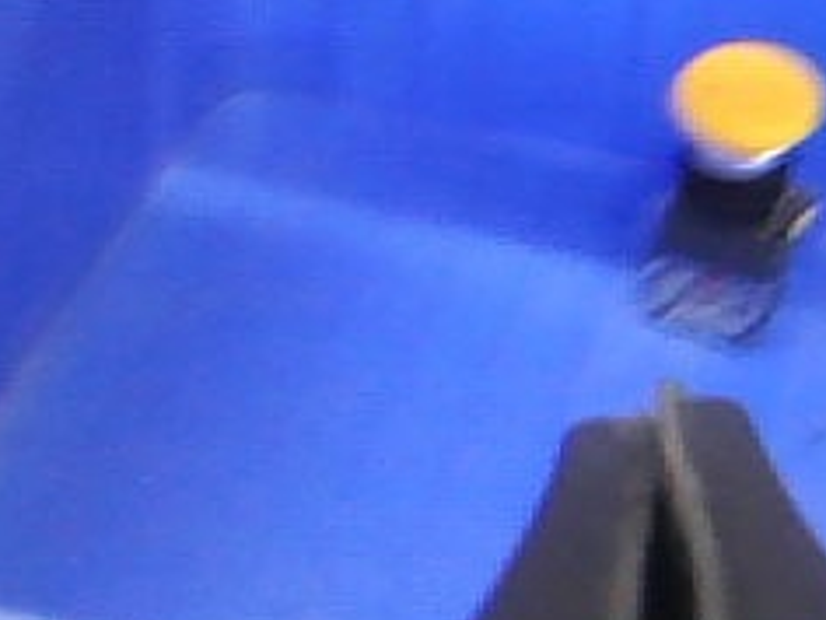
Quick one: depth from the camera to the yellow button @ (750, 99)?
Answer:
17 in
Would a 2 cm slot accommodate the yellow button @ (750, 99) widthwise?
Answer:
no
